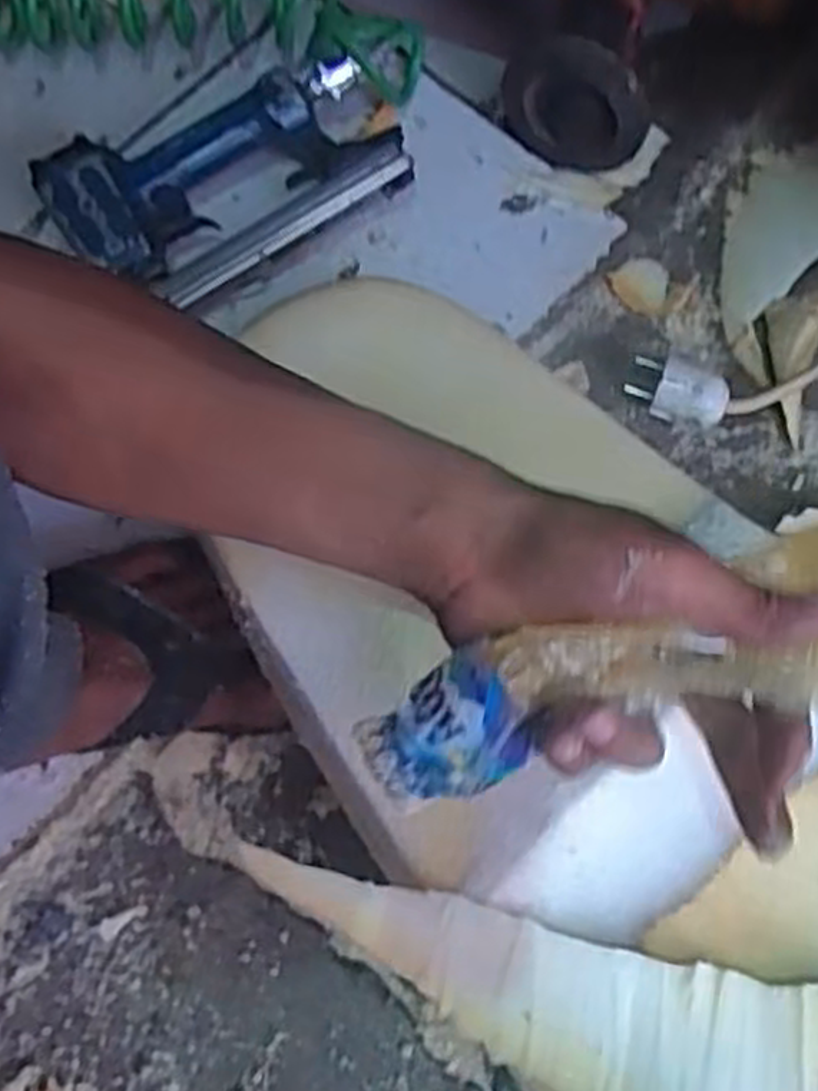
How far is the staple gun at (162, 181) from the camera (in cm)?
67.9
